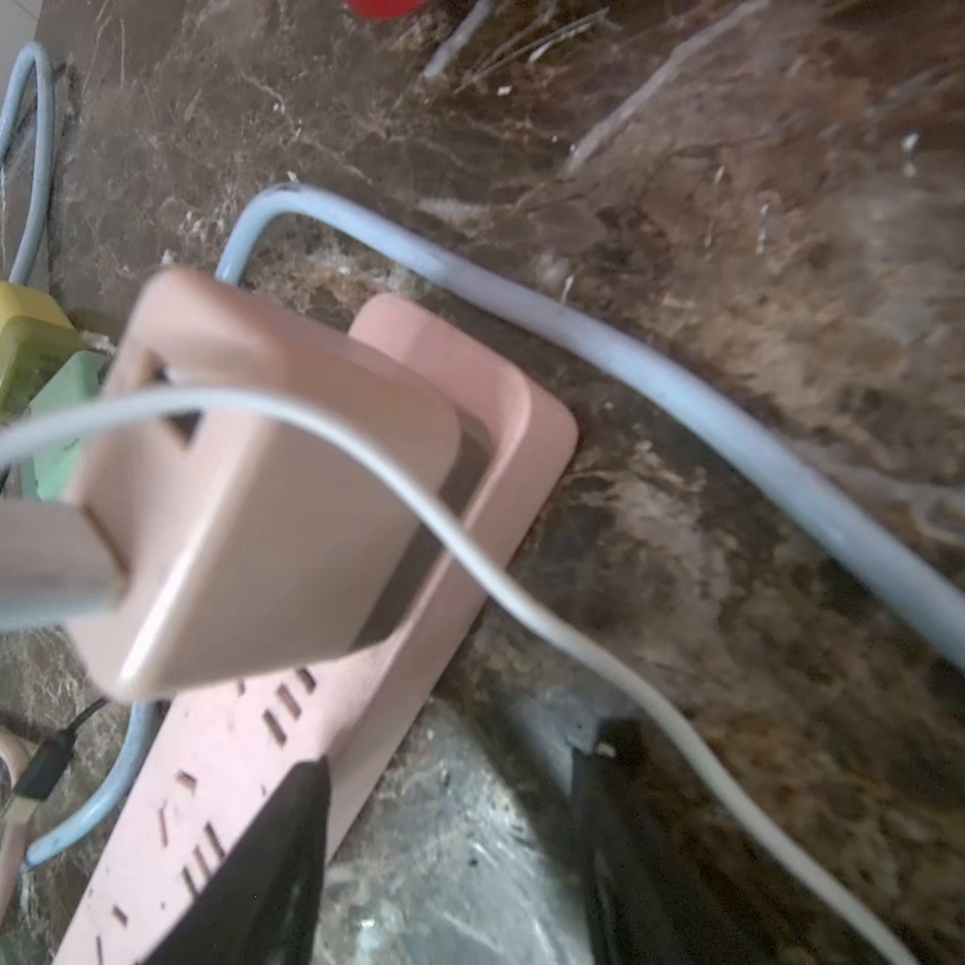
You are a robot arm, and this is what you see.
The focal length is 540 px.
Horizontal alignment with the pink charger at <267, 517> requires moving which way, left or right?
Hmm, left.
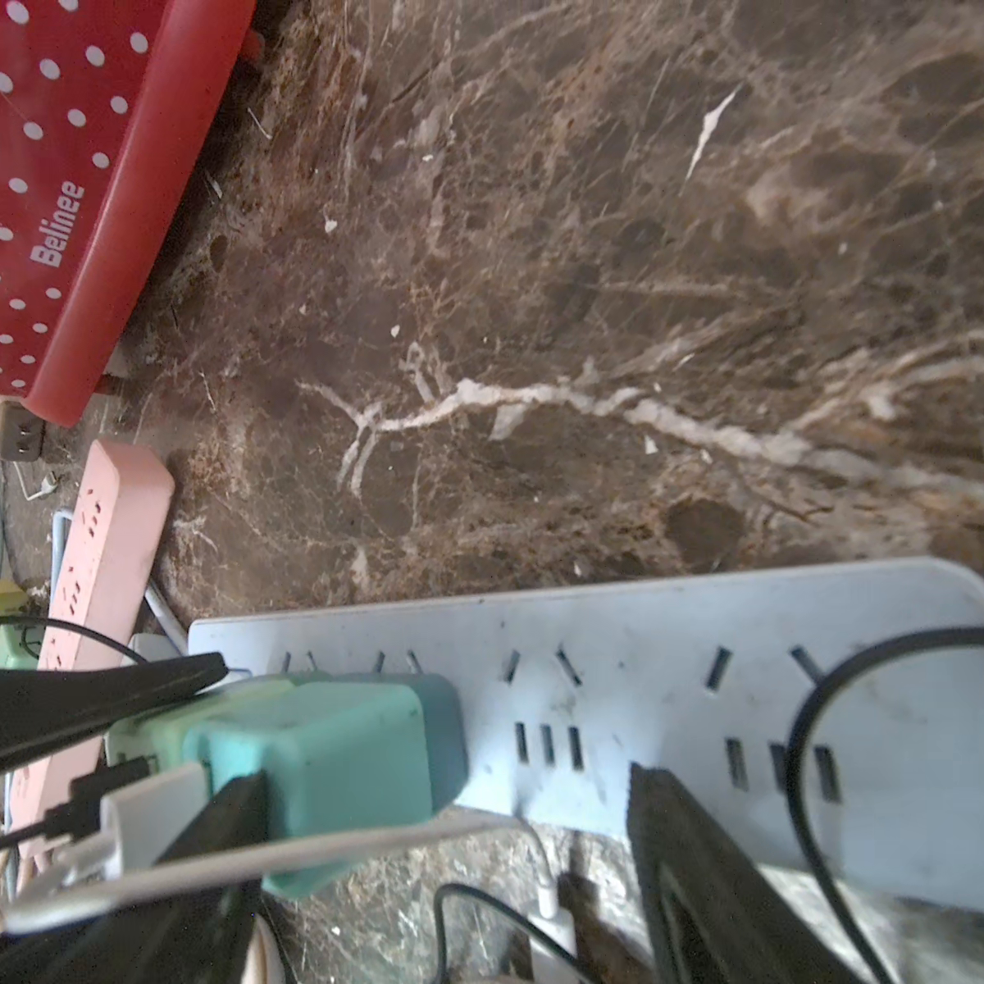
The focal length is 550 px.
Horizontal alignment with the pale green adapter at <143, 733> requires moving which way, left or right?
Hmm, left.
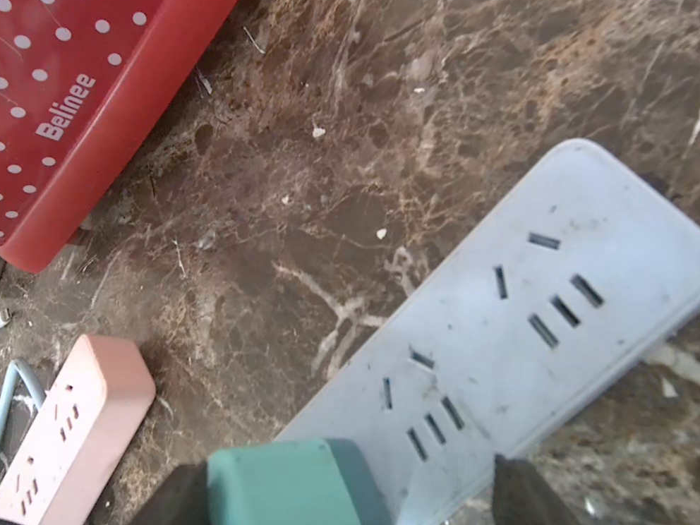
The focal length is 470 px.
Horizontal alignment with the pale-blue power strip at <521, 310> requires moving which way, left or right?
Hmm, right.
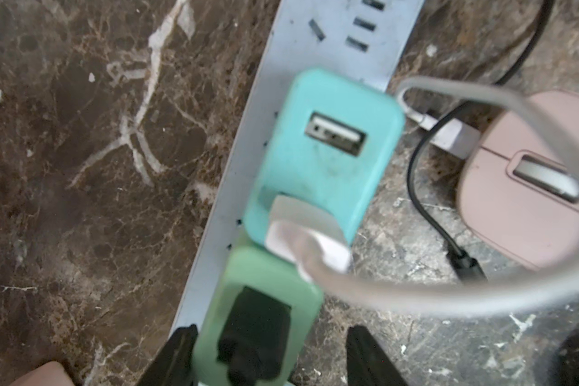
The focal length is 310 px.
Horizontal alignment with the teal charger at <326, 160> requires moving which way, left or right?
Hmm, right.
